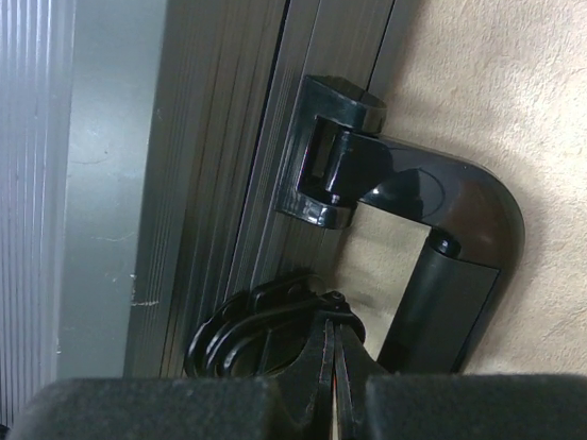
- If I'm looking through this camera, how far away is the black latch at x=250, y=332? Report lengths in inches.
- 5.2 inches
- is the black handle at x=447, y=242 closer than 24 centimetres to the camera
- yes
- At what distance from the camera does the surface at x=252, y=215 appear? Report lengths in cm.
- 12.2 centimetres
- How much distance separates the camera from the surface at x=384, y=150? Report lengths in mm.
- 113 millimetres
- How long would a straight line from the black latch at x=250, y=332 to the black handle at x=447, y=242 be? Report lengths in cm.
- 6.0 centimetres
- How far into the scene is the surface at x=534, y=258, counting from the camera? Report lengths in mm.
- 129 millimetres
